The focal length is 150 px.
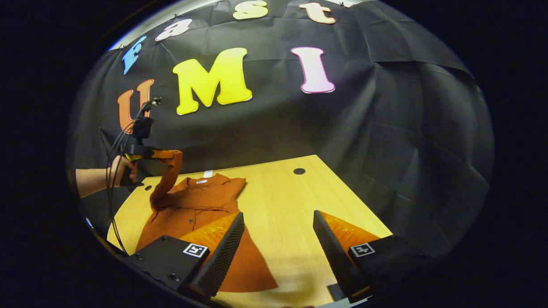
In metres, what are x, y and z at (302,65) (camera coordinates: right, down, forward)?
(0.127, -0.458, 0.531)

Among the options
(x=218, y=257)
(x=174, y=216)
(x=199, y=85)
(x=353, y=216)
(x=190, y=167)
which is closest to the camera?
(x=218, y=257)

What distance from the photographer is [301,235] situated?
32.0 centimetres

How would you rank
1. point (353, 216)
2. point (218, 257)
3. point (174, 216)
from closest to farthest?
point (218, 257) < point (353, 216) < point (174, 216)

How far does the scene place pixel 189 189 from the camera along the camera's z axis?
53.6 cm

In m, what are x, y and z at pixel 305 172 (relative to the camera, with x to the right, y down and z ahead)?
(0.139, 0.094, 0.625)

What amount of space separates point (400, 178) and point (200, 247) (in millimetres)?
858

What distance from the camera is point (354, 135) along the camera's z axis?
70.8cm

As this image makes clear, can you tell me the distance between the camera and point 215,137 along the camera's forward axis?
2.044 ft

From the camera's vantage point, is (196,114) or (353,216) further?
(196,114)

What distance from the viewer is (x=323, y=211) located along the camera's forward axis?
39.1cm

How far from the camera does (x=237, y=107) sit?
0.575 meters

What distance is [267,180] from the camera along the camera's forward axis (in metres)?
0.602

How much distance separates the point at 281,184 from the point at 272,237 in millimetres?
270

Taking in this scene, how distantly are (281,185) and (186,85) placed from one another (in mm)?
661

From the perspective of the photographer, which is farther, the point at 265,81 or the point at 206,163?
the point at 206,163

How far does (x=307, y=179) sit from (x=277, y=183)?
0.121 meters

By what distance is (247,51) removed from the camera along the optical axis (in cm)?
48.3

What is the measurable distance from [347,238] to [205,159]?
72.9 centimetres

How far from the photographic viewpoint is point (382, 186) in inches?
25.38

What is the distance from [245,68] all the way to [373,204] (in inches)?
43.34

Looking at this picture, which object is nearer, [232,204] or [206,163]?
[232,204]

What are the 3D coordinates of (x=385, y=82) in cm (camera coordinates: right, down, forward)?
(60.4, -45.3, 51.2)
